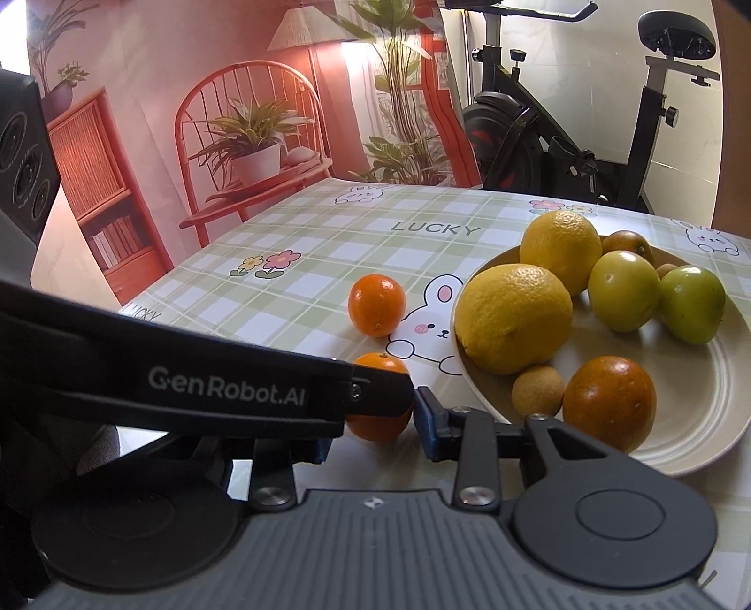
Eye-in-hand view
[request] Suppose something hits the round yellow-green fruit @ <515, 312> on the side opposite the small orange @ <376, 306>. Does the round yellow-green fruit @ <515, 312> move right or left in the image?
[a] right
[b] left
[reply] [b] left
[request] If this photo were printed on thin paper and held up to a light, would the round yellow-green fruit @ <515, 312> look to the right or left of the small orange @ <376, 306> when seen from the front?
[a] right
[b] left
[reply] [a] right
